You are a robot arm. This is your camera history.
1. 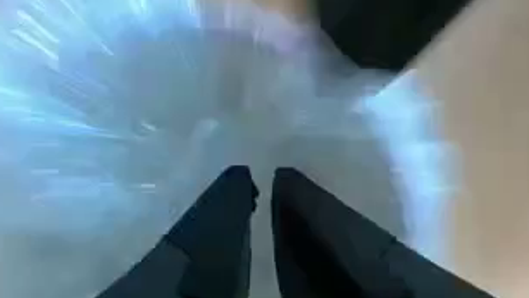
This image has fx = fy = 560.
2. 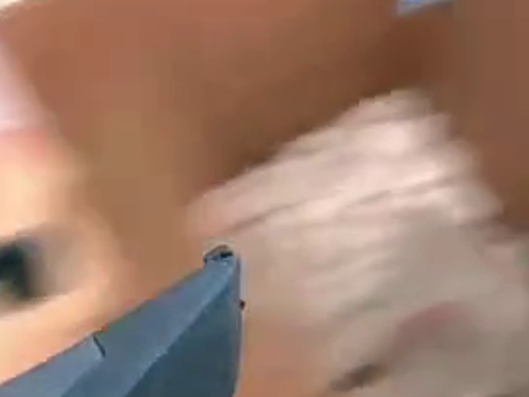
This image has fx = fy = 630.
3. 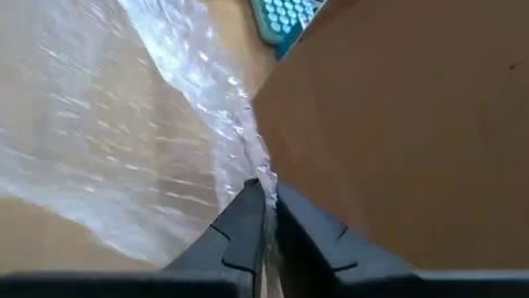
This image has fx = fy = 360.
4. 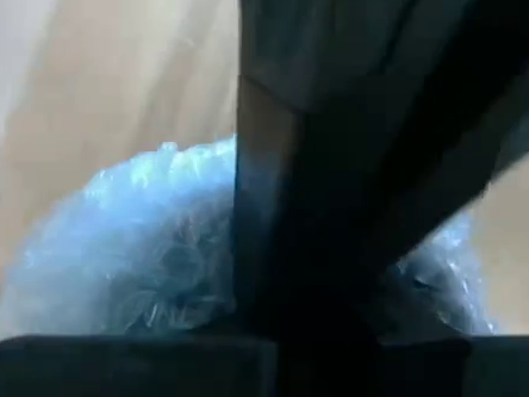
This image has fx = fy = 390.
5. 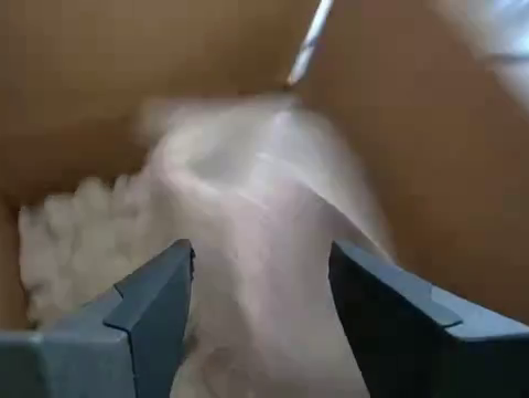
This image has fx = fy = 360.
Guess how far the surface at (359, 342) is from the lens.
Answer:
The surface at (359, 342) appears at a camera distance of 8.9 centimetres.
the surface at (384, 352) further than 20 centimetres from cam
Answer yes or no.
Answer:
no
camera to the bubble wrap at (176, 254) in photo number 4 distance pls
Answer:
The camera's distance to the bubble wrap at (176, 254) in photo number 4 comes out to 10.6 centimetres.
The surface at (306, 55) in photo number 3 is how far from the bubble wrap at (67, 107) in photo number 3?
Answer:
The real-world distance between the bubble wrap at (67, 107) in photo number 3 and the surface at (306, 55) in photo number 3 is approximately 21.4 centimetres.
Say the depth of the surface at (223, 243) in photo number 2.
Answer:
The depth of the surface at (223, 243) in photo number 2 is 41.4 centimetres.
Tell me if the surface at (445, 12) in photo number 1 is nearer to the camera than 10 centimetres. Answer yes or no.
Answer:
yes
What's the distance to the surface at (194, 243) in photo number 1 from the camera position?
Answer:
The camera is separated from the surface at (194, 243) in photo number 1 by 7.4 centimetres.
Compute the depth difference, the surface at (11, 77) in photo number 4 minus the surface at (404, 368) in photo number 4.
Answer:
The depth of the surface at (11, 77) in photo number 4 exceeds that of the surface at (404, 368) in photo number 4 by 10.4 centimetres.
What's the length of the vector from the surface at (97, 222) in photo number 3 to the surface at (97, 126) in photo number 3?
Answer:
The surface at (97, 222) in photo number 3 and the surface at (97, 126) in photo number 3 sit about 8.9 centimetres from each other.
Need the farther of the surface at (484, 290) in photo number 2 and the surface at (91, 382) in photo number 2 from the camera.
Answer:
Between the surface at (484, 290) in photo number 2 and the surface at (91, 382) in photo number 2, the greater distance from the camera belongs to the surface at (484, 290) in photo number 2.
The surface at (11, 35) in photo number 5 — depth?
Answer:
Seen from the camera, the surface at (11, 35) in photo number 5 lies at a depth of 15.6 centimetres.
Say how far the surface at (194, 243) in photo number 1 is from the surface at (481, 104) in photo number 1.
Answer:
distance from the surface at (194, 243) in photo number 1 to the surface at (481, 104) in photo number 1 is roughly 19.4 centimetres
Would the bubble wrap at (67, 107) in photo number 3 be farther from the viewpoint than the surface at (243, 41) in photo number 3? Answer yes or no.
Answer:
no
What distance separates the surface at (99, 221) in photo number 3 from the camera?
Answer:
The image puts the surface at (99, 221) in photo number 3 at a depth of 28.1 centimetres.
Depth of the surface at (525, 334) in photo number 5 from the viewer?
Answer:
The depth of the surface at (525, 334) in photo number 5 is 4.7 centimetres.
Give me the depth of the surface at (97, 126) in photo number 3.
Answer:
The z-distance from the camera to the surface at (97, 126) in photo number 3 is 31.6 centimetres.
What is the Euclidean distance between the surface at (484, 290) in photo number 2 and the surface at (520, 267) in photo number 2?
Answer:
The vector from the surface at (484, 290) in photo number 2 to the surface at (520, 267) in photo number 2 has a length of 2.8 centimetres.
